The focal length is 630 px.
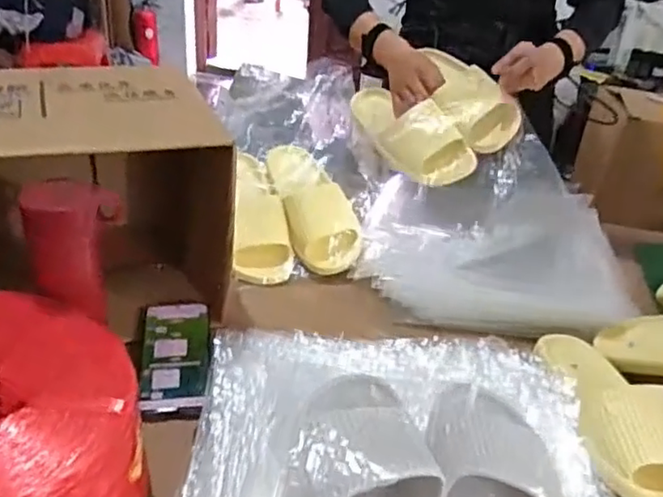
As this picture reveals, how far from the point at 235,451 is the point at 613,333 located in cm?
52.2

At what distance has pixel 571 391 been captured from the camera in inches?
26.22

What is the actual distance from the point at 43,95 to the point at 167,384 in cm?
36.6

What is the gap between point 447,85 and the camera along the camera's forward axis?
1024mm

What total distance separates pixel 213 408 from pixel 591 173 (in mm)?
2334

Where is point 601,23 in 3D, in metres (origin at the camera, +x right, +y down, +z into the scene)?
(0.505, -0.423, 1.183)

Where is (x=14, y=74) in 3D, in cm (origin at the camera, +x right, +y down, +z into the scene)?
(-39.2, -21.6, 77.2)

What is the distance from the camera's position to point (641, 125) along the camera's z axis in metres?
2.34

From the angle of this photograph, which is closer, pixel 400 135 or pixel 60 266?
pixel 60 266

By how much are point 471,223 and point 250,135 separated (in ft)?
1.35

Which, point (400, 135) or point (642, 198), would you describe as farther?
point (642, 198)

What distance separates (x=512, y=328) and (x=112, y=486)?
517mm

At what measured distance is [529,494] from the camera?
49.8cm

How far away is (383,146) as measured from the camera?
1.05 metres

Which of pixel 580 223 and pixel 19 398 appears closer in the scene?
pixel 19 398

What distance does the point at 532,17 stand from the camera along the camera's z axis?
120.9 cm

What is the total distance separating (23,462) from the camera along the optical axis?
0.44 m

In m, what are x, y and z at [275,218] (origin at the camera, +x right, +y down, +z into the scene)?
(-0.087, -0.046, 0.977)

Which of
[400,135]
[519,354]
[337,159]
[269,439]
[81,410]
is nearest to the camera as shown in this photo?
[81,410]

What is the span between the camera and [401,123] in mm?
1017

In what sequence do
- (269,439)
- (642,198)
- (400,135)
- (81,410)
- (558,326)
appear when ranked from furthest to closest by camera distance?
(642,198) → (400,135) → (558,326) → (269,439) → (81,410)

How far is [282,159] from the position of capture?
0.94 metres

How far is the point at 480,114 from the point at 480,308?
344mm
